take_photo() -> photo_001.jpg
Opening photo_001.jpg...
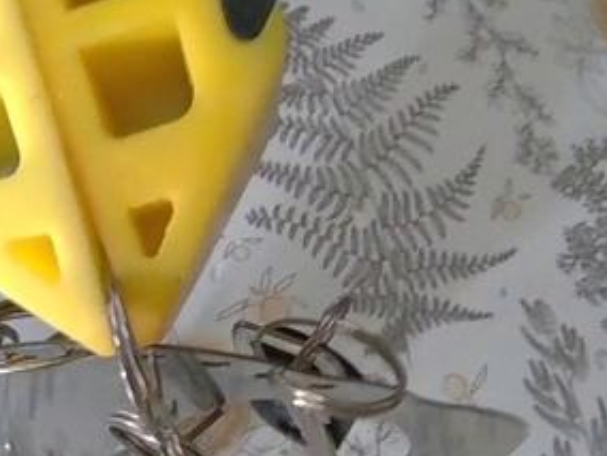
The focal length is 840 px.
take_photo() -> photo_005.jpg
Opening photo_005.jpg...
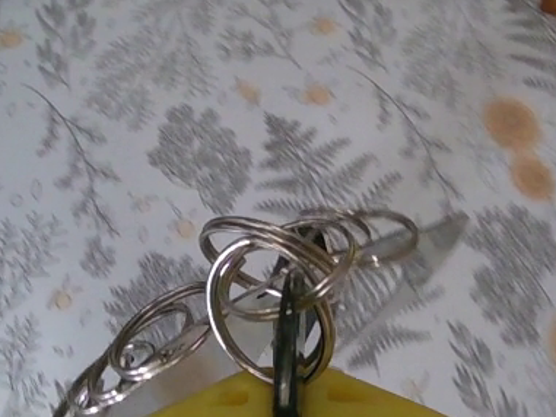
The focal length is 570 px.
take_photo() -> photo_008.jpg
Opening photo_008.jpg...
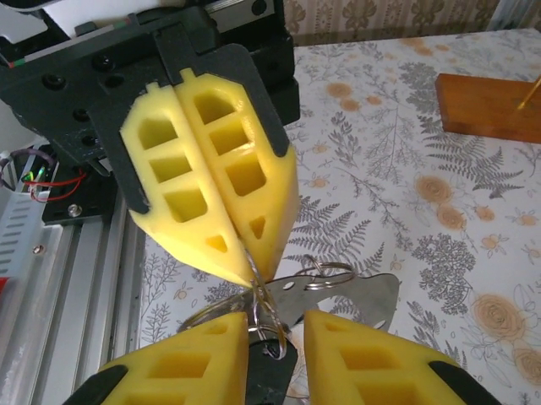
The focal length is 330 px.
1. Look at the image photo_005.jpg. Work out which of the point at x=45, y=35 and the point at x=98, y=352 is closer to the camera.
The point at x=98, y=352.
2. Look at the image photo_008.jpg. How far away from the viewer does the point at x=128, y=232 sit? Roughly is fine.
346 millimetres.
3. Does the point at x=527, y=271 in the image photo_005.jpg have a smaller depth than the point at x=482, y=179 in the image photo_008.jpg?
Yep.
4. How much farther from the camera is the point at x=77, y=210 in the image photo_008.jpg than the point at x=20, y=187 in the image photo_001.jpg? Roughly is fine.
258 millimetres.
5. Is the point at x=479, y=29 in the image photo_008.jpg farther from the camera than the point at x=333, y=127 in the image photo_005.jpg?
Yep.
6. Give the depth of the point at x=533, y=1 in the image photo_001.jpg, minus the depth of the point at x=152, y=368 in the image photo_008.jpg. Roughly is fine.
309 millimetres.
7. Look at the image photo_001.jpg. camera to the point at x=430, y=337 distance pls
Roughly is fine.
305 millimetres.
